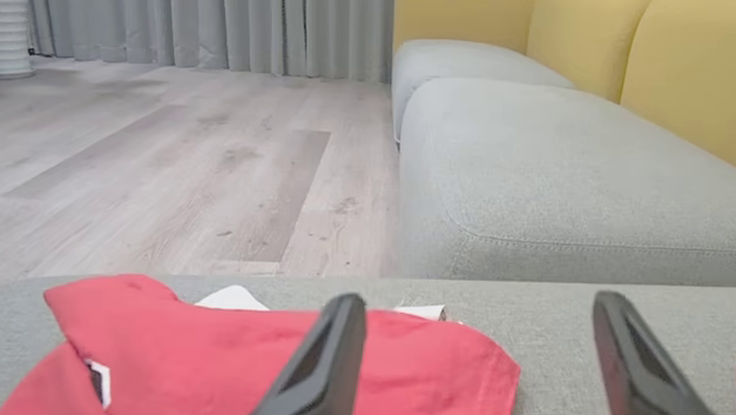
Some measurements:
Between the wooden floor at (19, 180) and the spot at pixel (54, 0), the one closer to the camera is the wooden floor at (19, 180).
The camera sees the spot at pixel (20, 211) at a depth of 4.9 ft.
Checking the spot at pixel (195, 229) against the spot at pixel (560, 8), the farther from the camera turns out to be the spot at pixel (560, 8).
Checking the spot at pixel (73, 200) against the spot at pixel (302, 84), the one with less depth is the spot at pixel (73, 200).
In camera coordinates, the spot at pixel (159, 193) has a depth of 5.4 ft.
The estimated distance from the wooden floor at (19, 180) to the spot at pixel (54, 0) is 7.4 ft.
